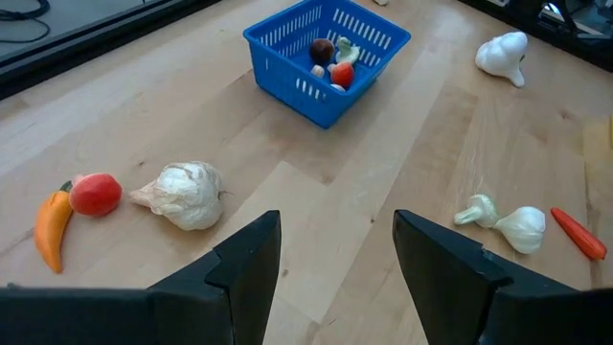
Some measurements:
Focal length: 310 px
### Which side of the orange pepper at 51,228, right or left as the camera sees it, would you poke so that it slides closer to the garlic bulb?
left

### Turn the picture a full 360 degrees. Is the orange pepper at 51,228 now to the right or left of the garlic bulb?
left

